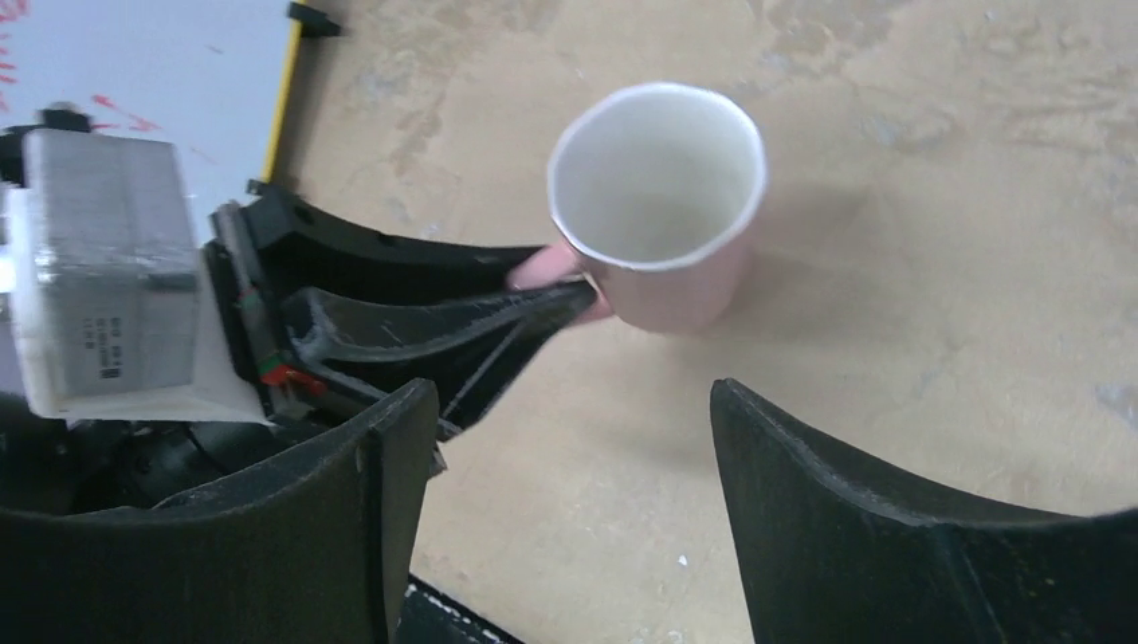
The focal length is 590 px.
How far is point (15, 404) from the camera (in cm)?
15.4
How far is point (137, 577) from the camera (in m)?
0.051
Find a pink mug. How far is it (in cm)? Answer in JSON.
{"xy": [658, 161], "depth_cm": 24.9}
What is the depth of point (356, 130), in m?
0.491
